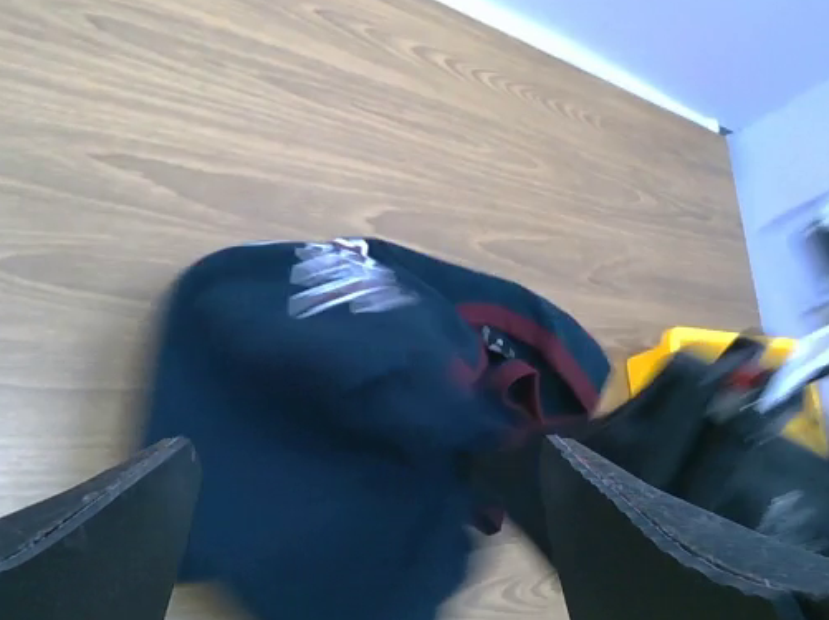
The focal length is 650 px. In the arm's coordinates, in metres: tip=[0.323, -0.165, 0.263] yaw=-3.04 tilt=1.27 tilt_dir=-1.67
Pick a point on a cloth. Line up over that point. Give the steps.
Cloth: pixel (335, 376)
Spot straight below the gripper: (136, 533)
Offset right in the image ≈ 0.090 m
Offset up in the image ≈ 0.089 m
Image right, in the arm's axes = (cos(yaw), sin(yaw)) = (cos(-3.04), sin(-3.04)) = (-0.995, -0.101)
Image up, in the arm's axes = (-sin(yaw), cos(yaw)) = (0.101, -0.995)
Move = offset right * image right + offset up * image up = 0.090 * (-0.995, -0.101) + 0.089 * (0.101, -0.995) = (-0.081, -0.098) m
Target = tip + move = (0.323, -0.165) + (-0.081, -0.098) = (0.242, -0.263) m
Length of the move = sqrt((-0.081)^2 + (-0.098)^2) = 0.127 m
Lined up to begin with (within 0.02 m)? 0.127 >= 0.02, so no
